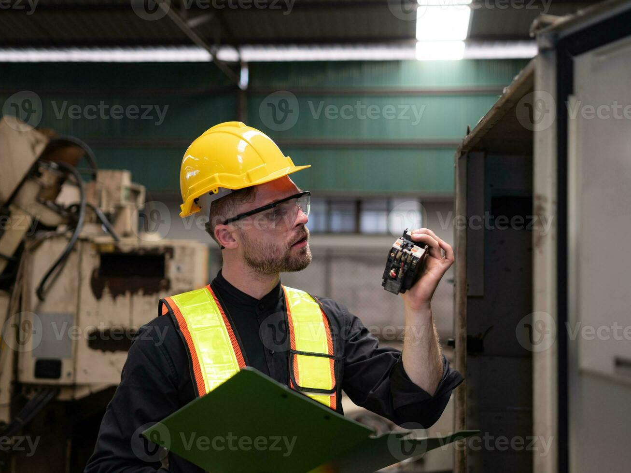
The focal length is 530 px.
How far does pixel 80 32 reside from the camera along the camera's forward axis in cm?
910

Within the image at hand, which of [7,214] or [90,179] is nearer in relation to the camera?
[7,214]

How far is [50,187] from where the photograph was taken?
4.17 meters

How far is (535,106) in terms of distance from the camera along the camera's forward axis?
4.24 feet

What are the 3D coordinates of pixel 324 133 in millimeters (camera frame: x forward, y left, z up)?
(9293, -165, 1800)

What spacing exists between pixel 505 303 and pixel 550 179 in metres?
1.33

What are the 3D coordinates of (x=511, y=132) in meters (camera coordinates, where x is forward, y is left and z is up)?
(2.08, -0.78, 0.41)

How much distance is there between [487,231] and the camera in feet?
7.95

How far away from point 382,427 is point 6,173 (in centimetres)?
422

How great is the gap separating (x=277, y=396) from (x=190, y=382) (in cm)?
63

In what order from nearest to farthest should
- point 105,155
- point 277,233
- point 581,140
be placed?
1. point 581,140
2. point 277,233
3. point 105,155

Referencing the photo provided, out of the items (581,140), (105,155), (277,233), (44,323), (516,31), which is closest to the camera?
(581,140)

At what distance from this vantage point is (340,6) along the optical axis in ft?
26.0

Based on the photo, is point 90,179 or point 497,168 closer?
point 497,168

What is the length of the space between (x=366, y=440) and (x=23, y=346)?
133 inches

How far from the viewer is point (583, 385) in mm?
1168

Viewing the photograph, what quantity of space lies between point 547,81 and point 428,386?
1032 mm

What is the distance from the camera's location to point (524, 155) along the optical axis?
243 centimetres

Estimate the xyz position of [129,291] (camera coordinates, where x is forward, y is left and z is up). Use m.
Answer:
(3.81, 1.31, -0.39)

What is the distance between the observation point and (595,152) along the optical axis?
115cm

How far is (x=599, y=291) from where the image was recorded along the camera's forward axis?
1127 millimetres

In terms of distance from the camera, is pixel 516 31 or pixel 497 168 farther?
pixel 516 31

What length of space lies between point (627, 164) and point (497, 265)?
1.41 m
